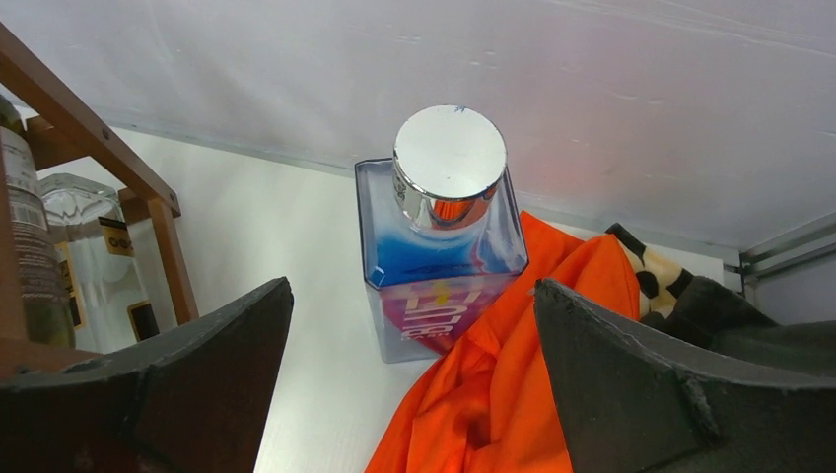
To get the orange cloth seen at column 474, row 423 to the position of the bottle seen at column 445, row 255, move it in camera terms 4 cm to the left, 14 cm up and 20 cm back.
For the bottle to get to the rack seen at column 68, row 133, it must be dragged across the image to the left.
The depth of the bottle relative to the rack seen at column 68, row 133, from the camera's perspective: closer.
